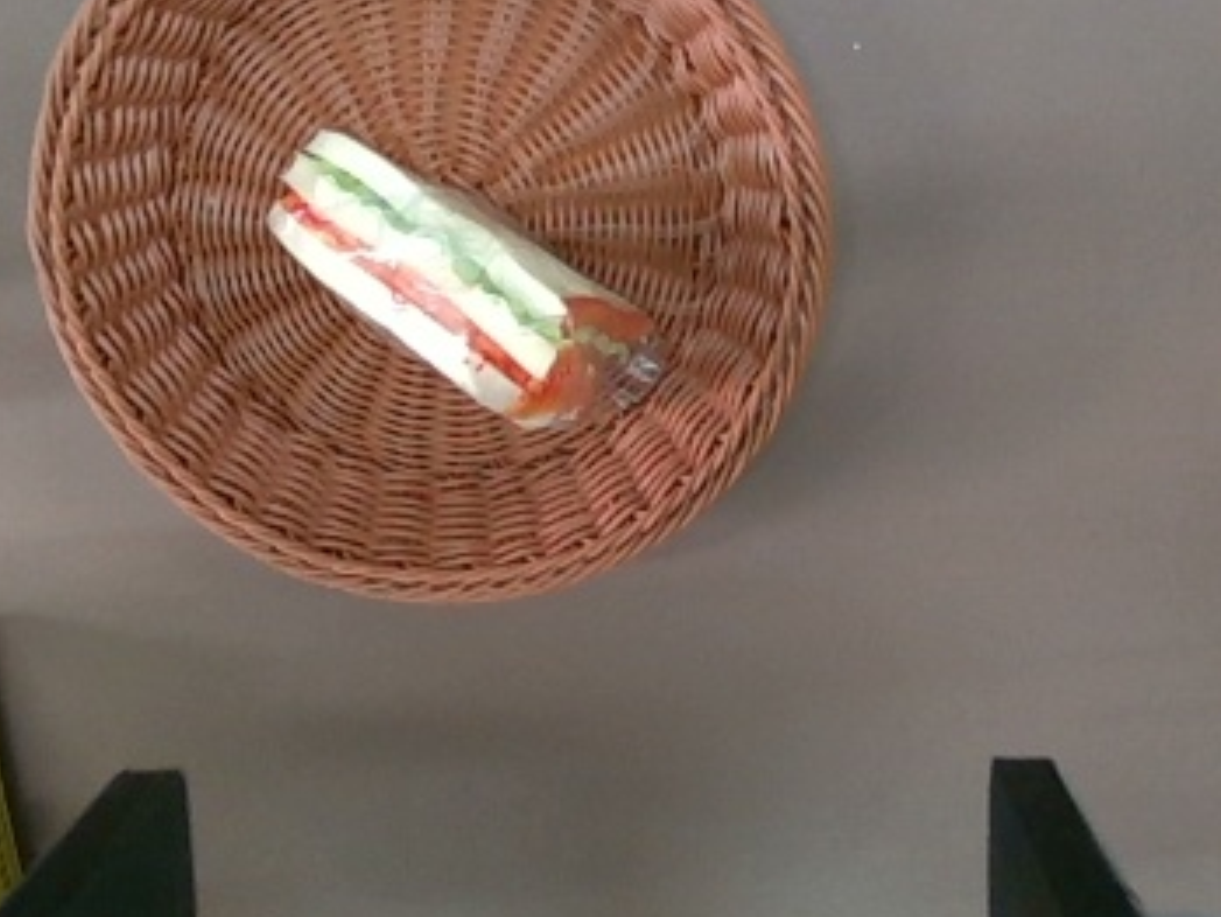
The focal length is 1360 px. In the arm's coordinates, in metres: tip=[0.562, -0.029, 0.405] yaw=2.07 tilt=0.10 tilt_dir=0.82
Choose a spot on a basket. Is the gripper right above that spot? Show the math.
Basket: pixel (456, 1)
Spot straight below the gripper: (615, 166)
Error right in the image ~ -0.059 m
Error up in the image ~ 0.065 m
Image right, in the arm's axes = (cos(yaw), sin(yaw)) = (cos(2.07), sin(2.07)) = (-0.479, 0.878)
Image up, in the arm's axes = (-sin(yaw), cos(yaw)) = (-0.878, -0.479)
Move = error right * image right + error up * image up = -0.059 * (-0.479, 0.878) + 0.065 * (-0.878, -0.479) = (-0.029, -0.083) m
New position = tip + move = (0.562, -0.029) + (-0.029, -0.083) = (0.533, -0.112) m
Distance to move = sqrt((-0.029)**2 + (-0.083)**2) = 0.088 m
Lined up (within 0.02 m)? 0.088 >= 0.02, so no
